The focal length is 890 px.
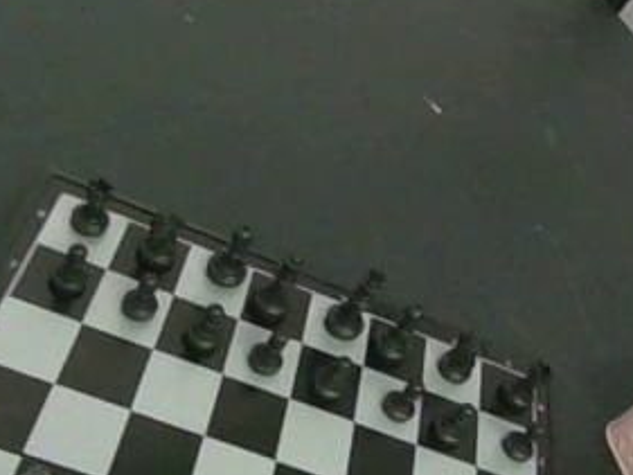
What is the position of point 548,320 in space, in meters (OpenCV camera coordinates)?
(0.137, 0.049, 0.514)

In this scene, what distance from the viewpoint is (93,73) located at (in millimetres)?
498

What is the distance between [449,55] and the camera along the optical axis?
26.03 inches

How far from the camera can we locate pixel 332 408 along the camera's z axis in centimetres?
39.8

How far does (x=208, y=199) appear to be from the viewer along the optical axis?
47.0 centimetres

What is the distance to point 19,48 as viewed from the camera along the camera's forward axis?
48.8 centimetres

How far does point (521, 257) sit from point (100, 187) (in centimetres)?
26.7

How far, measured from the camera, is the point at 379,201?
0.522m

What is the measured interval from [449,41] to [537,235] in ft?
0.627

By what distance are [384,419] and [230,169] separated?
16.7cm

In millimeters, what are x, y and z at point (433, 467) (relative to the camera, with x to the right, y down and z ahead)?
(53, 104, 398)

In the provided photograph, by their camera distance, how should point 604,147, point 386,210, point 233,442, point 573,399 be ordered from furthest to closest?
point 604,147
point 386,210
point 573,399
point 233,442

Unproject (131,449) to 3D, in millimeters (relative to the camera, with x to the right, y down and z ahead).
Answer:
(-72, 82, 350)

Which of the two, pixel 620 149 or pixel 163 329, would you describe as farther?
pixel 620 149

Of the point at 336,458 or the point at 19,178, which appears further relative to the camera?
the point at 19,178

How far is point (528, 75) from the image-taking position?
688mm

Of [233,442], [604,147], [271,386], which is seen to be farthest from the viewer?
[604,147]

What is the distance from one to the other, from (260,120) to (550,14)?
14.65 inches

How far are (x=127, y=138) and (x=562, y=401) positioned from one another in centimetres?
27.4

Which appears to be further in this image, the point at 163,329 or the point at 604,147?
the point at 604,147

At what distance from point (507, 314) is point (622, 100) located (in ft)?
1.014

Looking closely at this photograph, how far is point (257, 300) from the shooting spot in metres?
0.411

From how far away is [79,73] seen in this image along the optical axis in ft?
1.620
